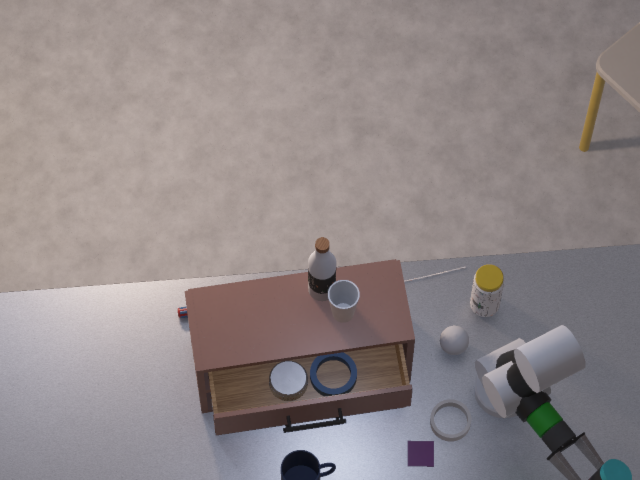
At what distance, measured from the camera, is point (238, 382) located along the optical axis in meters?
4.826

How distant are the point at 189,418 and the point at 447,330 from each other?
2.011 ft

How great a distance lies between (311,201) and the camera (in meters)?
6.024

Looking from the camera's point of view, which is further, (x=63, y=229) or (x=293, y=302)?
(x=63, y=229)

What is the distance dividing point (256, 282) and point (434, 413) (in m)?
0.506

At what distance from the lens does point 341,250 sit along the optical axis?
5.962 meters

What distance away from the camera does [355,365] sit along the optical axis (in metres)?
4.818

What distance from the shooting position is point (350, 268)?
4.816 meters

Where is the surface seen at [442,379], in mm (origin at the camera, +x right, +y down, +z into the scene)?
(277, 315, 4979)

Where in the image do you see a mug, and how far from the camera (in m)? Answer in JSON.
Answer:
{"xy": [303, 466], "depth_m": 4.885}

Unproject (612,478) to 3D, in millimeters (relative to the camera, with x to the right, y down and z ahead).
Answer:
(602, 491, 4532)

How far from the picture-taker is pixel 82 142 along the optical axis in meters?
6.100

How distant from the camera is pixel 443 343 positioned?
16.284 ft

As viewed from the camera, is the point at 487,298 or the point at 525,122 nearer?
the point at 487,298

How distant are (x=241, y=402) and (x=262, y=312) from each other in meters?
0.206

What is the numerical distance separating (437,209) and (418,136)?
0.755ft

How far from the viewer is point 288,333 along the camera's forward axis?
475.0 cm
